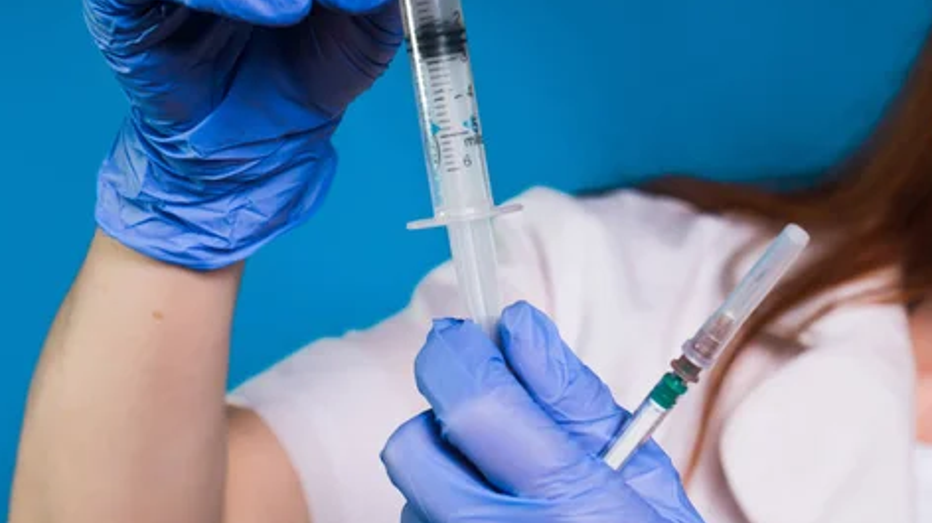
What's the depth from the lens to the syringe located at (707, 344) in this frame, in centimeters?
46.3
